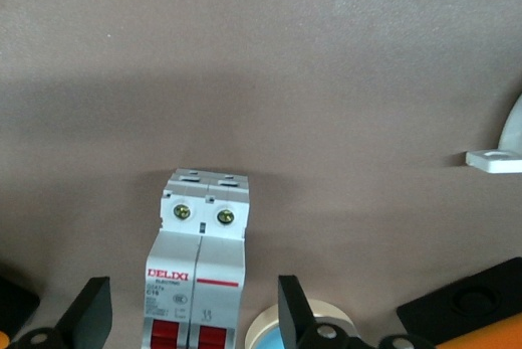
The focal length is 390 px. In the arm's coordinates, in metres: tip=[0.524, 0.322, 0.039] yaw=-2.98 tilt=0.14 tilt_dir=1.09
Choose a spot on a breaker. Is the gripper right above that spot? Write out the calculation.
Breaker: at (195, 268)
Spot straight below the gripper: (193, 291)
Error right in the picture ~ 0.004 m
Error up in the picture ~ 0.022 m
Picture right, in the arm's axes = (cos(yaw), sin(yaw)) = (cos(-2.98), sin(-2.98)) = (-0.987, -0.161)
Picture up, in the arm's axes = (-sin(yaw), cos(yaw)) = (0.161, -0.987)
Move = error right * picture right + error up * picture up = 0.004 * (-0.987, -0.161) + 0.022 * (0.161, -0.987) = (0.000, -0.022) m
Target = tip + move = (0.524, 0.322) + (0.000, -0.022) = (0.524, 0.300) m
Distance to move = sqrt(0.000**2 + (-0.022)**2) = 0.022 m
Lined up (within 0.02 m)? 0.022 >= 0.02, so no
